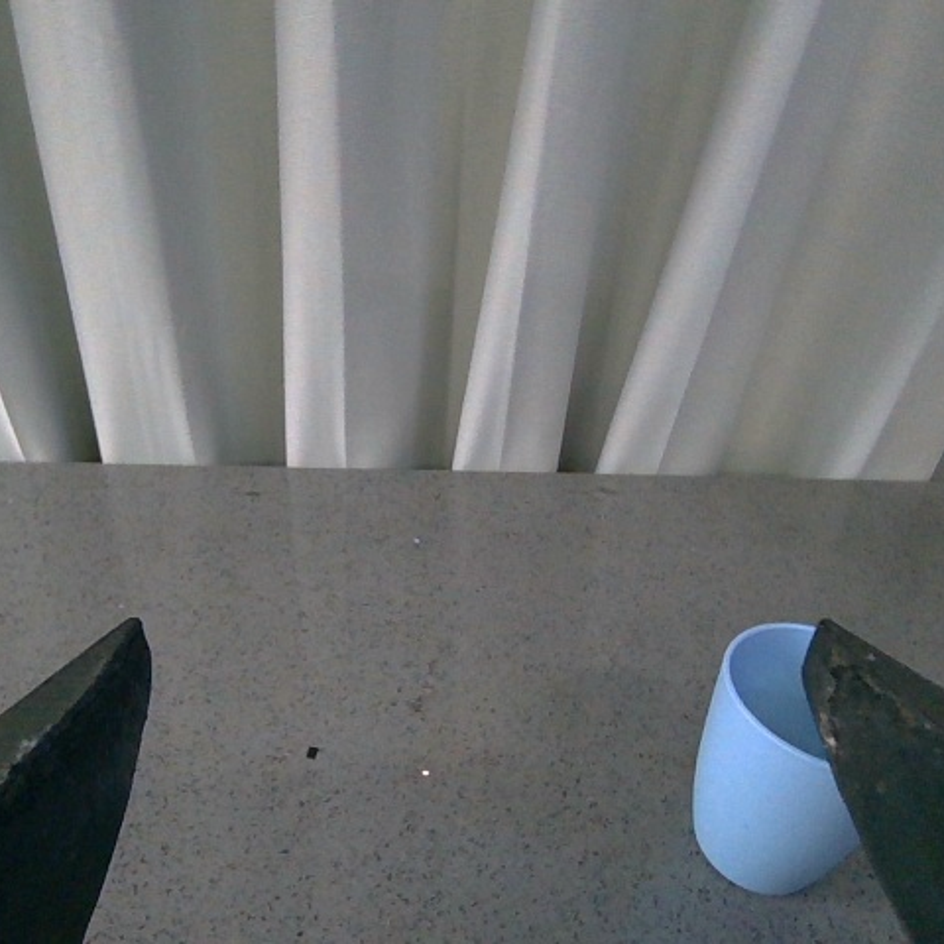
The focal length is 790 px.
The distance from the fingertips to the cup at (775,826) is 27cm.
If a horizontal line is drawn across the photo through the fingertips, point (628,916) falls below it.
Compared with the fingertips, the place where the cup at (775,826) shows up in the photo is lower.
